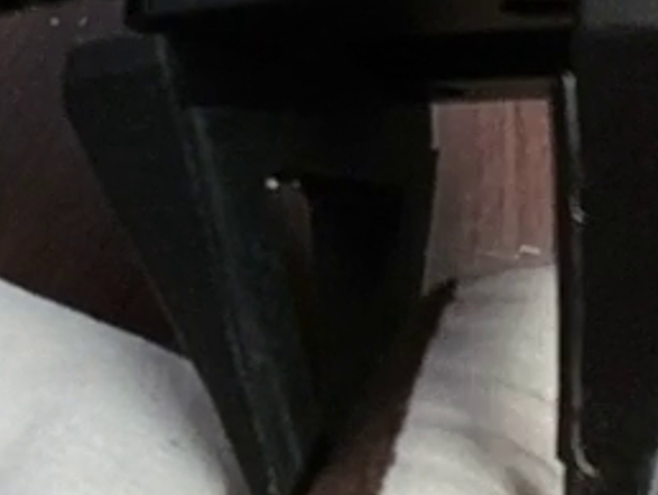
Question: Between point (x=485, y=228) and point (x=90, y=381), which is at greater depth?
Answer: point (x=485, y=228)

Question: Estimate depth: point (x=656, y=187). No need to be exact.
Answer: 7 centimetres

Question: How far away from the viewer does point (x=608, y=368) sit? No need to be exact.
Answer: 7 centimetres

